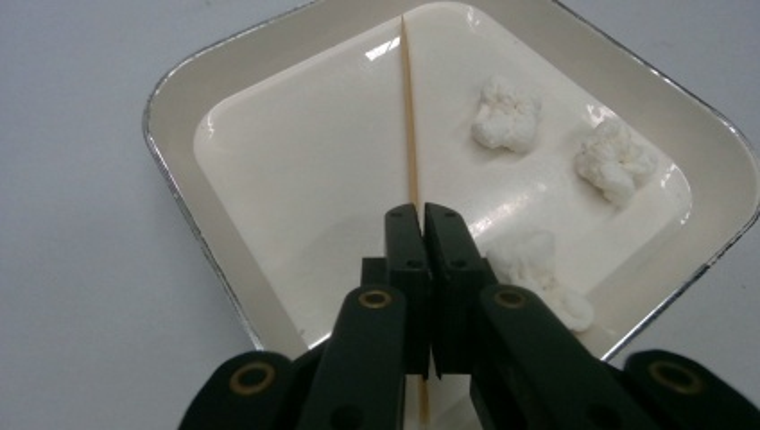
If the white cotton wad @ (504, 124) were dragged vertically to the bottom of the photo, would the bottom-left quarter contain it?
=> no
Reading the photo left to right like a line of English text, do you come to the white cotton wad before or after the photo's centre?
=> after
